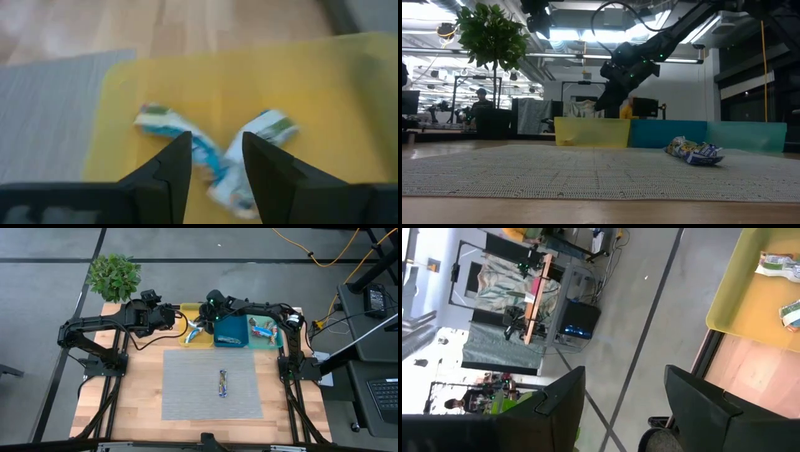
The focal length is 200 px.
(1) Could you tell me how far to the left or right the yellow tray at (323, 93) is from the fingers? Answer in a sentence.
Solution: Compared with the fingertips, the yellow tray at (323, 93) sits off to the side by 12.3 centimetres right.
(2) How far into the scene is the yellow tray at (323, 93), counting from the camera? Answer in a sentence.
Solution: The distance between the lens and the yellow tray at (323, 93) is 21.3 centimetres.
